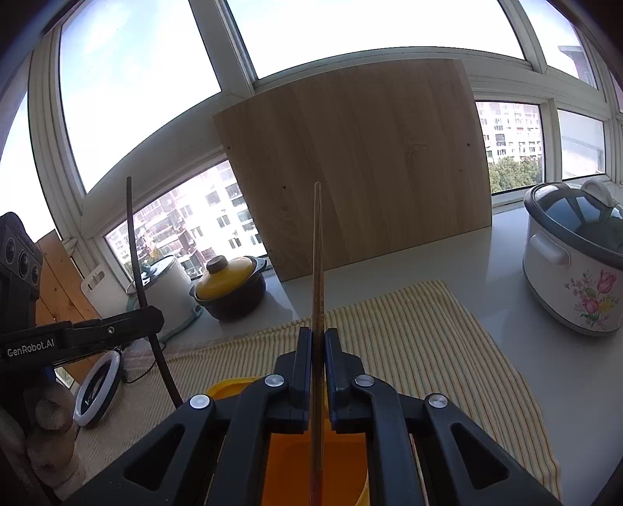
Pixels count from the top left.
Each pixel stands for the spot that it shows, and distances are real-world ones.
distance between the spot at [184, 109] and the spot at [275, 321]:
21.1 in
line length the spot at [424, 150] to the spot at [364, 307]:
13.4 in
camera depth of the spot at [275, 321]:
17.9 in
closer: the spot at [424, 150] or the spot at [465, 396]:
the spot at [465, 396]
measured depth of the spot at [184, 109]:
16.2 in
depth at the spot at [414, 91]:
13.7 in
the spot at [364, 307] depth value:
15.6 in
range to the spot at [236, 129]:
15.8 in
